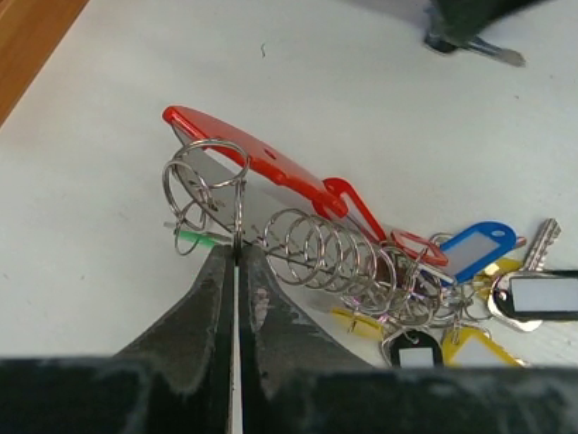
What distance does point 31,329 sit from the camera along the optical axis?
0.281m

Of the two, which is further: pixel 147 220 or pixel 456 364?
pixel 147 220

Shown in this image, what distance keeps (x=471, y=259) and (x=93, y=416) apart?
244mm

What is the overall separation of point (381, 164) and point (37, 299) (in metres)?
0.193

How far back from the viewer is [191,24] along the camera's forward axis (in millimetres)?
319

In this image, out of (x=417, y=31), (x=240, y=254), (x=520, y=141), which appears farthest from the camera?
(x=417, y=31)

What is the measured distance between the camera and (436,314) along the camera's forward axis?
0.255 metres

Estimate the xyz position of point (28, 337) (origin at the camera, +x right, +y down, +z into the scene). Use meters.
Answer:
(-0.136, 0.063, 0.280)

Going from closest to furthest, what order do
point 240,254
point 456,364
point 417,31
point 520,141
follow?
point 240,254, point 456,364, point 520,141, point 417,31

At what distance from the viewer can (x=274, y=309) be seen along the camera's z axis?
0.100 m

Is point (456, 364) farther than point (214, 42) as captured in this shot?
No

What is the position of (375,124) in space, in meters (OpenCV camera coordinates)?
(0.045, -0.048, 0.289)

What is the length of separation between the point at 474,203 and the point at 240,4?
0.174 m

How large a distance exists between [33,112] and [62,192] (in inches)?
2.31

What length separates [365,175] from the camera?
0.282 meters

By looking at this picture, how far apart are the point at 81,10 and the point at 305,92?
15.6 cm

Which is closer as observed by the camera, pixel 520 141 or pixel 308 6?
pixel 520 141

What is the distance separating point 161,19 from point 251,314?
0.901 ft

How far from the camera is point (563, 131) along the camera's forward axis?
0.276m

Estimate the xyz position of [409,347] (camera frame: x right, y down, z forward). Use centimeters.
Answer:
(5.3, 5.8, 25.5)

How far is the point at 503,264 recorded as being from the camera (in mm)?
259

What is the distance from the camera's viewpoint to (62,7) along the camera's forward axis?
0.316 metres

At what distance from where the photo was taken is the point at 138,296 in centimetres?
27.9
